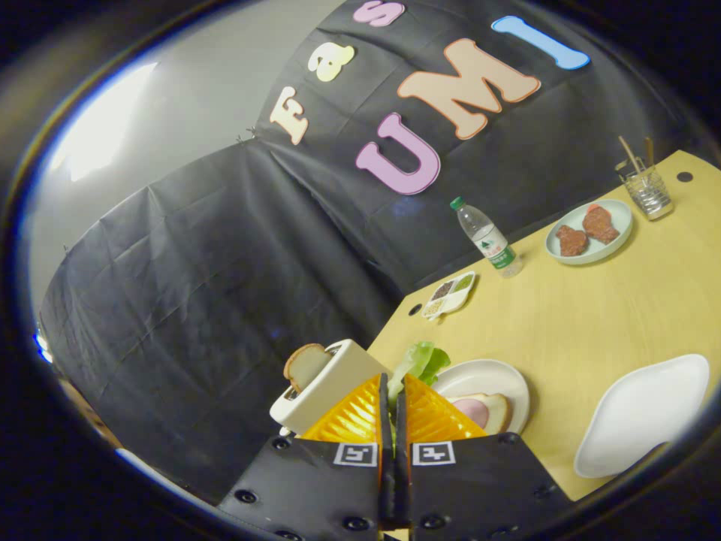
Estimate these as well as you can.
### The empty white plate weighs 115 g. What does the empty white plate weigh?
115 g.

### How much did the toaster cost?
The photo can't tell me what the toaster cost.

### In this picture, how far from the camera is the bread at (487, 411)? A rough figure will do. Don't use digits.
twenty-two centimetres

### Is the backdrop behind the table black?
Yes, it's black.

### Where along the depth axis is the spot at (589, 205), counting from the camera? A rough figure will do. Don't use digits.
thirty-seven centimetres

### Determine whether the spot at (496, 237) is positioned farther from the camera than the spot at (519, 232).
no

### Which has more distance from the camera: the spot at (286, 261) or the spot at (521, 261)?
the spot at (286, 261)

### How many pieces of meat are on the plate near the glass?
Two pieces.

